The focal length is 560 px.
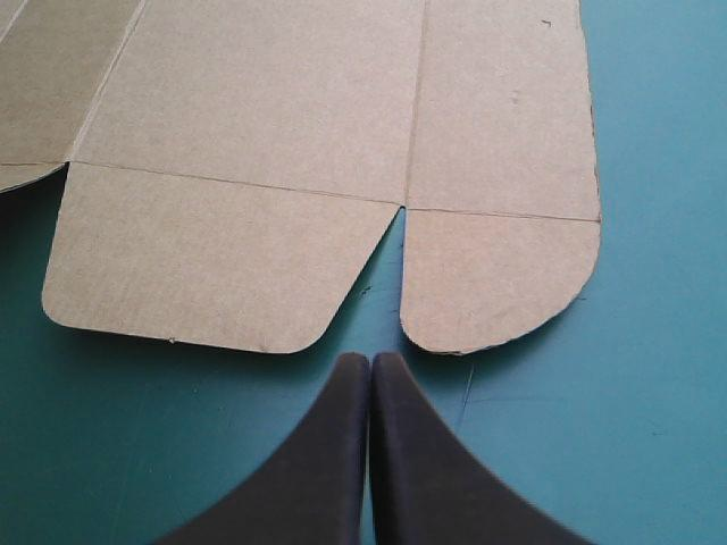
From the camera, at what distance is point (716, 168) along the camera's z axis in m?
0.292

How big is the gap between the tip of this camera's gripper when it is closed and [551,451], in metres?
0.134

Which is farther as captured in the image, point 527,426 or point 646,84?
point 646,84

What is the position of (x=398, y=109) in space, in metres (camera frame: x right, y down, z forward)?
(0.020, -0.076, 0.312)

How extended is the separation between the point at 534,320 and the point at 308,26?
235 mm

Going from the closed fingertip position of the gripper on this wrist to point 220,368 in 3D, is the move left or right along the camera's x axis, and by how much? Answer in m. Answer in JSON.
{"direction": "left", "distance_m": 0.062}

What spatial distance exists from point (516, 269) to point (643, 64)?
168 mm

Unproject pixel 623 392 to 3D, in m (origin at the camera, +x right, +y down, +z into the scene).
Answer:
(0.108, 0.060, 0.234)

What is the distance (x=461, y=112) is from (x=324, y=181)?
0.089 metres

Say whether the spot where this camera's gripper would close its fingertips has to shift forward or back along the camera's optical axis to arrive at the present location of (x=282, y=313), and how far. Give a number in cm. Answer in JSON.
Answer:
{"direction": "forward", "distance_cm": 12.3}

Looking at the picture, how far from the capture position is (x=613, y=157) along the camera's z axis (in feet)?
0.976

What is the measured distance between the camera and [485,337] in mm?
241

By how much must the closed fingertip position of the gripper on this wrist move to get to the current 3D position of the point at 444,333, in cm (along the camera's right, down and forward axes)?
(3.4, 0.6, 12.0)

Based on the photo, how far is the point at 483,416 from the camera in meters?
0.231

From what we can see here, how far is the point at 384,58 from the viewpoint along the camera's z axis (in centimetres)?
33.7

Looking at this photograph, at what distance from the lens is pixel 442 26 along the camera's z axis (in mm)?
349

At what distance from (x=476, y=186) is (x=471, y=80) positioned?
7.7 cm

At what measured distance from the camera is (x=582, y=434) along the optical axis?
0.741ft

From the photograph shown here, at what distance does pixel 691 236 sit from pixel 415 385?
226 mm

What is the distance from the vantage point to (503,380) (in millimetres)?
238

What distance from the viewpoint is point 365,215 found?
273 millimetres

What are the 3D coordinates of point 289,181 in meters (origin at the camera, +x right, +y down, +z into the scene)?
(-0.037, -0.033, 0.286)

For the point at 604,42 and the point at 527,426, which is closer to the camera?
the point at 527,426

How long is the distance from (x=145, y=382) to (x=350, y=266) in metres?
0.100

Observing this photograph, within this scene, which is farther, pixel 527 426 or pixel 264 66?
pixel 264 66
